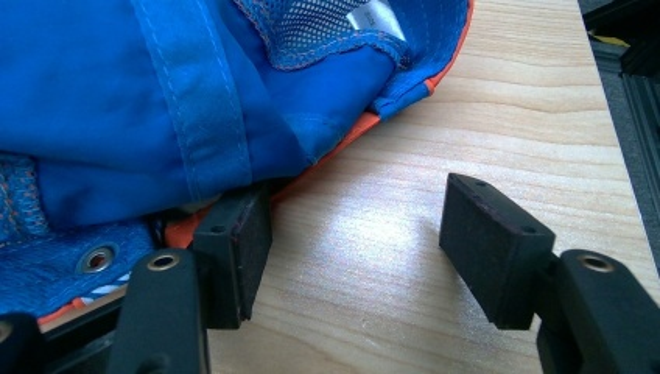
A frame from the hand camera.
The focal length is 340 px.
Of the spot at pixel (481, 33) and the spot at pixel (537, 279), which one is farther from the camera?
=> the spot at pixel (481, 33)
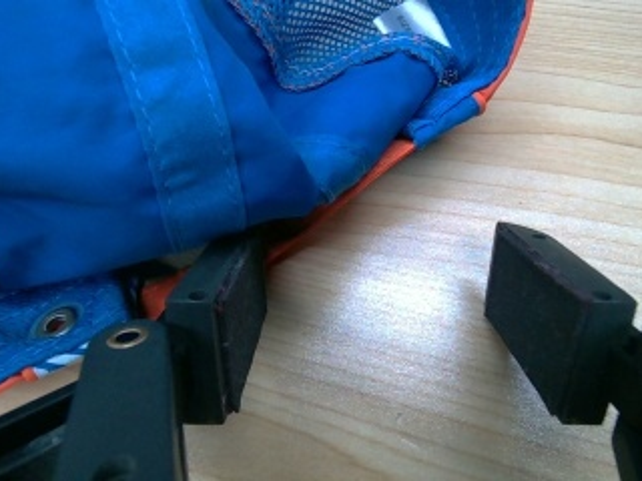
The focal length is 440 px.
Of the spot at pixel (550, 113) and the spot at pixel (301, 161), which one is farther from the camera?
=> the spot at pixel (550, 113)
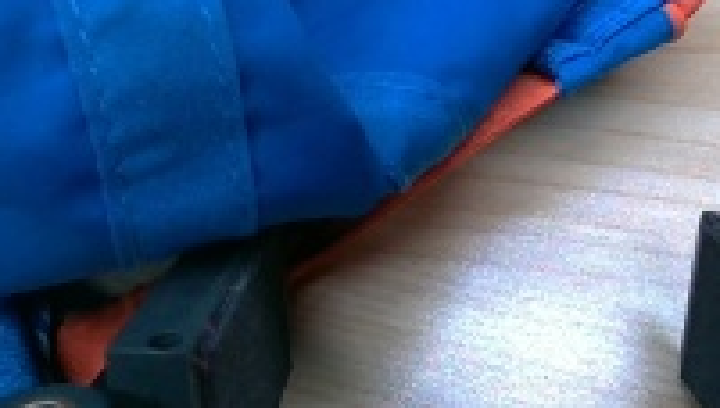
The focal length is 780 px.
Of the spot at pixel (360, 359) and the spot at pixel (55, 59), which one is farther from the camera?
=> the spot at pixel (360, 359)
